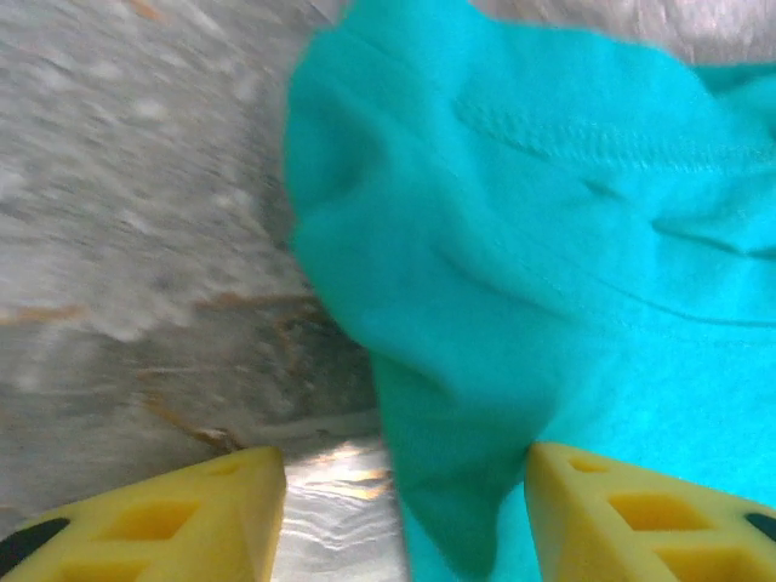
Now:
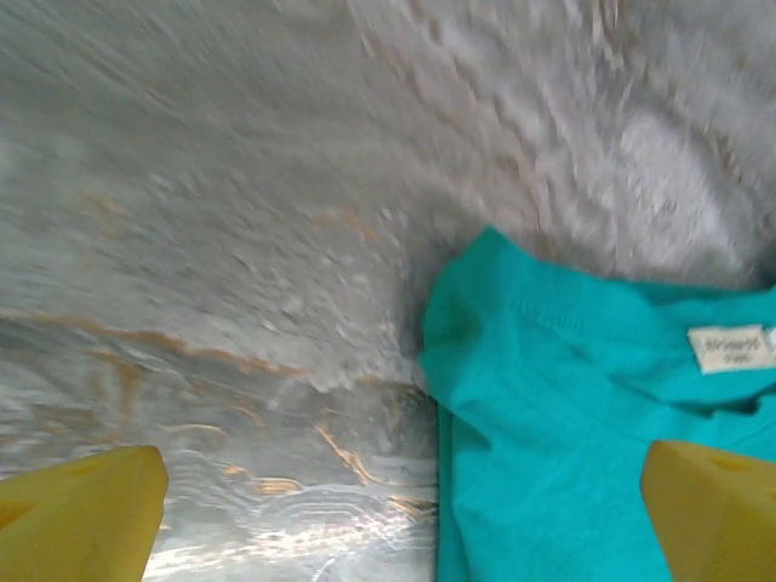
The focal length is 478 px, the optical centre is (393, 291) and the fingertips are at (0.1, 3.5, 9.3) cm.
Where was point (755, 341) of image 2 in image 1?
out of view
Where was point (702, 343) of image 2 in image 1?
out of view
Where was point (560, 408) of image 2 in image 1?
[574, 292]
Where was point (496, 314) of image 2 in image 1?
[428, 133]
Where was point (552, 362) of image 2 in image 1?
[553, 213]
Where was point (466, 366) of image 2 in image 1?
[375, 247]
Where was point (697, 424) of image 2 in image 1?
out of view
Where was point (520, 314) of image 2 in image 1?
[481, 130]
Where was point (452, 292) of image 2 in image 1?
[323, 97]
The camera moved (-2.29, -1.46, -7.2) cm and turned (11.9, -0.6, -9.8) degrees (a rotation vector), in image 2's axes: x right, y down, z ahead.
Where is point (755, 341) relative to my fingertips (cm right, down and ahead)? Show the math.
In image 1: out of view, so can't triangulate
Depth by eye: about 18.4 cm
Right of the camera: about 14.2 cm
Down from the camera: about 1.9 cm
Offset = (right, down, depth) - fingertips = (14.2, 1.9, 18.4) - (0.1, 3.5, 9.3) = (14.1, -1.6, 9.1) cm
Is that point where the fingertips would close? no
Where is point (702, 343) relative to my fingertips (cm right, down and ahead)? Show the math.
In image 1: out of view, so can't triangulate
Depth by eye: about 17.5 cm
Right of the camera: about 11.5 cm
Down from the camera: about 1.9 cm
Offset = (right, down, depth) - fingertips = (11.5, 1.9, 17.5) - (0.1, 3.5, 9.3) = (11.4, -1.6, 8.2) cm
Is that point where the fingertips would close? no
